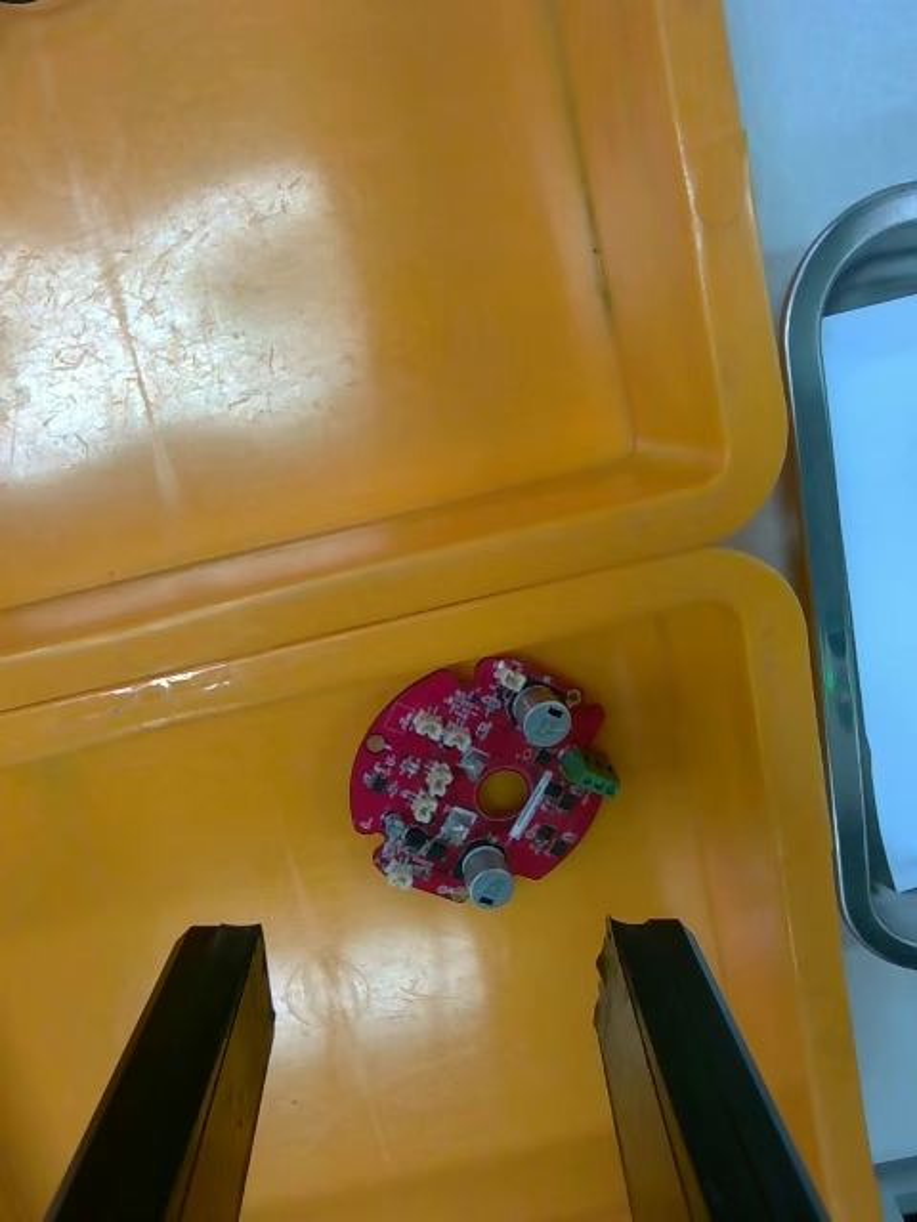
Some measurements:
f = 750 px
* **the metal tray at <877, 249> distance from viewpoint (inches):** 9
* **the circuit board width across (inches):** 3
